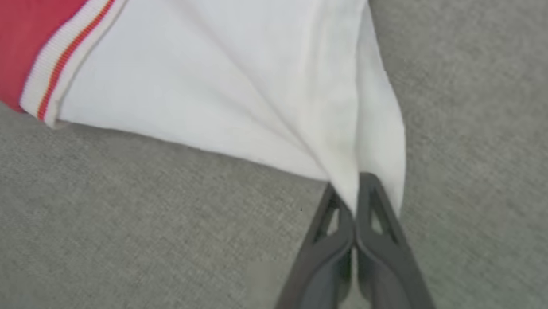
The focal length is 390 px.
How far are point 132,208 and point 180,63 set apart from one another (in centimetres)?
5.7

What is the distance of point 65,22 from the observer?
168 millimetres

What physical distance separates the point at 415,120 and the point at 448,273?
0.185 ft

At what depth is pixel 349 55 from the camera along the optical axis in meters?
0.126

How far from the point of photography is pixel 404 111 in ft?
0.455

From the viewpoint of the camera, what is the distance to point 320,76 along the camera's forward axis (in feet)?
0.411

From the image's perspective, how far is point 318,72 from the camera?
4.96 inches

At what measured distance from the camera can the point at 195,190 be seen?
0.151m

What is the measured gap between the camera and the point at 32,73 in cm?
16.8

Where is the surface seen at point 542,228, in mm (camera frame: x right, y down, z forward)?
(95, 26, 122)

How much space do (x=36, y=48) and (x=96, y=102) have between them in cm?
3.3

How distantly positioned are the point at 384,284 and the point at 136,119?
4.71 inches

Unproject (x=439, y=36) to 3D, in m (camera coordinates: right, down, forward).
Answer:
(0.063, -0.046, 0.141)

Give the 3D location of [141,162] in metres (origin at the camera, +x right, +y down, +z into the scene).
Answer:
(-0.049, 0.003, 0.158)

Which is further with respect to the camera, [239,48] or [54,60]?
[54,60]

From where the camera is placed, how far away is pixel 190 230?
15.1 centimetres

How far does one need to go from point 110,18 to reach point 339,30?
0.092m

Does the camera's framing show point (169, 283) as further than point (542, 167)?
Yes

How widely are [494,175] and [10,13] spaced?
0.654 feet

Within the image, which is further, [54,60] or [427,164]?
[54,60]

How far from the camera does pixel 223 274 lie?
5.75 inches
